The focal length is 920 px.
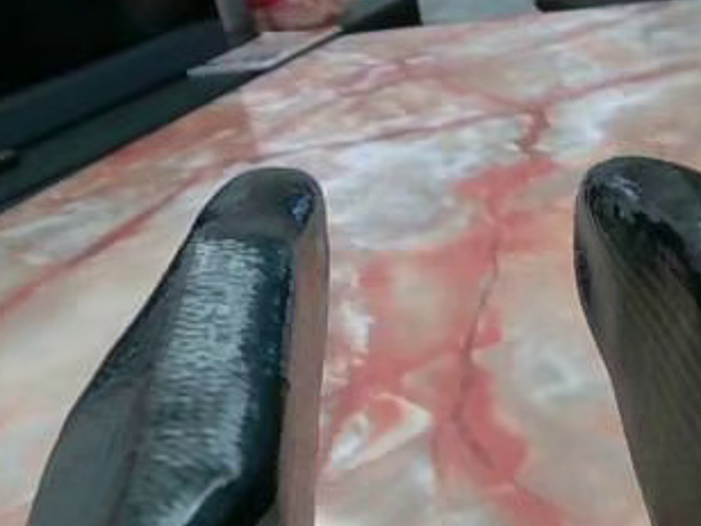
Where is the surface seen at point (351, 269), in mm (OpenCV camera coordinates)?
(0, 3, 356)

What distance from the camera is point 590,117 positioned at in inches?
17.92

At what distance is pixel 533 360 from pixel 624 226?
7.72 inches

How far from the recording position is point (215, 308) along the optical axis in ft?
0.216

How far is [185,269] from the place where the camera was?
7.1cm

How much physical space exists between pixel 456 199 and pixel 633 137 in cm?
8.8

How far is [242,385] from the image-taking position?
6.0 cm

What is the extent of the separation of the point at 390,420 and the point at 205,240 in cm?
19.3

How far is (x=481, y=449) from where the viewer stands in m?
0.239

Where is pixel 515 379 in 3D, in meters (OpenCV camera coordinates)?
(0.047, 0.034, 0.264)

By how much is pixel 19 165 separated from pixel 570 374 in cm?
91.2

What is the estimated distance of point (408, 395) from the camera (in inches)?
10.61

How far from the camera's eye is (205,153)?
0.568 m

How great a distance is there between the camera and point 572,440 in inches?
9.17

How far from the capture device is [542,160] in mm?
415

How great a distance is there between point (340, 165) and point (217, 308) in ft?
1.387

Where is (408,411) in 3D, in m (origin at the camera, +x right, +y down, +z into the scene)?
(0.016, 0.042, 0.261)
